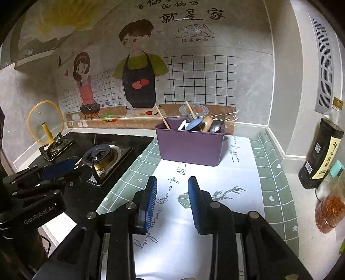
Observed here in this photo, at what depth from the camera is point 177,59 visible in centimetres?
41.7

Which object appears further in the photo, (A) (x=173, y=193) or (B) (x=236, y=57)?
(B) (x=236, y=57)

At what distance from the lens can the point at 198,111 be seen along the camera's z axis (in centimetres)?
51.0

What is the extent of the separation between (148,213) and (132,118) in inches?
23.38

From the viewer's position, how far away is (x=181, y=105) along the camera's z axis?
0.518 meters

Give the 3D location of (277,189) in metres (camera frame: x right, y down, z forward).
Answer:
(0.274, 0.114, 0.251)

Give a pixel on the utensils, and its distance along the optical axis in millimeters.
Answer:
(203,125), 372 millimeters

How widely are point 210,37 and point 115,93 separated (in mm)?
495

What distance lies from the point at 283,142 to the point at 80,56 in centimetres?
102.3

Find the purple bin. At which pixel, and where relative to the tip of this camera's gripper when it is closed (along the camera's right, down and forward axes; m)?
[190, 146], offset (0.047, -0.036, 0.228)

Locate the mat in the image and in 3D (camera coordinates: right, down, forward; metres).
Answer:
[271,179], at (0.279, 0.092, 0.286)

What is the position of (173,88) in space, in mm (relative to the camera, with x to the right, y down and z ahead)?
(5, -228, 487)

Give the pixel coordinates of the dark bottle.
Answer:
(323, 148)

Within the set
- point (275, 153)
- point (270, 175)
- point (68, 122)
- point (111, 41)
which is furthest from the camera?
point (68, 122)

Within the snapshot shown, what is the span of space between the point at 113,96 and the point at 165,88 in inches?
11.23

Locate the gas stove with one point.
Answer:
(103, 154)

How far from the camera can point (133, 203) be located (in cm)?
8.3

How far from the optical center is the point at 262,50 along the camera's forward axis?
0.949 feet

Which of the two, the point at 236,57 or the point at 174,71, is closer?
the point at 236,57

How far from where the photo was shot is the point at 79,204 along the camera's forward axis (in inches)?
10.76

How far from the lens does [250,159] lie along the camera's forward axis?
0.373m

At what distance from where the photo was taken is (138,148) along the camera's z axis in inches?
18.74
